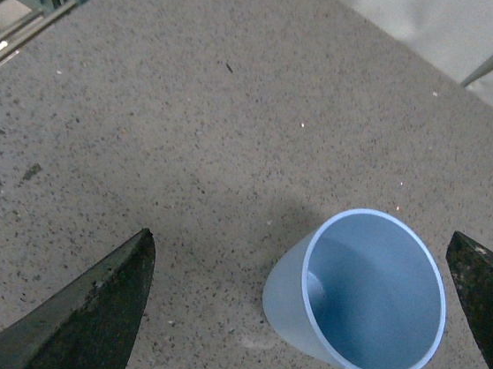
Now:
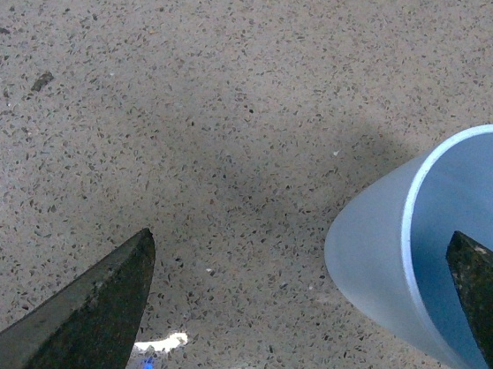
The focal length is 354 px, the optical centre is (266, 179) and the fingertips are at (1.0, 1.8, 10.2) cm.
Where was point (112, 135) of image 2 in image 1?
[90, 214]
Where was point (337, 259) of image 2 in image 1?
[270, 307]
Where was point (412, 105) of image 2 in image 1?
[325, 183]
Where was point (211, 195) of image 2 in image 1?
[172, 260]
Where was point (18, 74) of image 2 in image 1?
[11, 166]
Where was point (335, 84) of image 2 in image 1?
[267, 169]
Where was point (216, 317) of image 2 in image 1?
[176, 362]
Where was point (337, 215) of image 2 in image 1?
[270, 271]
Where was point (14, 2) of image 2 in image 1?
[10, 108]
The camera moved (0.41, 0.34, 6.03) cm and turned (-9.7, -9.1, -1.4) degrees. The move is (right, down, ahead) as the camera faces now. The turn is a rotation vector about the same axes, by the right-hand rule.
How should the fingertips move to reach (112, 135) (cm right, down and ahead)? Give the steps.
Same point in image 1: (90, 214)
Lens distortion: small
With the camera's turn undone = (90, 214) rotated by (9.7, 9.1, 1.4) degrees = (156, 150)
Shift in x = 156 - 112 = 44 px
Pixels from centre = 156 - 266 = -110 px
Depth = (focal length * move right - pixels from centre * move ahead) / shift = (354 * 0.41 - (-110) * 6.03) / 44 = (145.14 - (-663.3)) / 44 = 808.44 / 44 = 18.4 cm
Right of the camera = (x - centre x) * depth / focal length = (112 - 266) * 18.4 / 354 = -8.0 cm
Down from the camera = (y - centre y) * depth / focal length = (135 - 179) * 18.4 / 354 = -2.3 cm
From the fingertips = (right, down, depth) - fingertips = (-8.0, -2.3, 18.4) - (1.0, 1.8, 10.2) = (-9.0, -4.1, 8.2) cm
Between the fingers? no
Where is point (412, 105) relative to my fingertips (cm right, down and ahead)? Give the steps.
Same point in image 1: (325, 183)
Lens distortion: small
With the camera's turn undone = (325, 183) rotated by (9.7, 9.1, 1.4) degrees = (387, 124)
Shift in x = 387 - 412 = -25 px
Pixels from centre = 387 - 266 = 121 px
Depth = (focal length * move right - pixels from centre * move ahead) / shift = (354 * 0.41 - 121 * 6.03) / (-25) = (145.14 - 729.63) / (-25) = -584.49 / (-25) = 23.4 cm
Right of the camera = (x - centre x) * depth / focal length = (412 - 266) * 23.4 / 354 = 9.7 cm
Down from the camera = (y - centre y) * depth / focal length = (105 - 179) * 23.4 / 354 = -4.9 cm
From the fingertips = (right, down, depth) - fingertips = (9.7, -4.9, 23.4) - (1.0, 1.8, 10.2) = (8.7, -6.7, 13.2) cm
Between the fingers? no
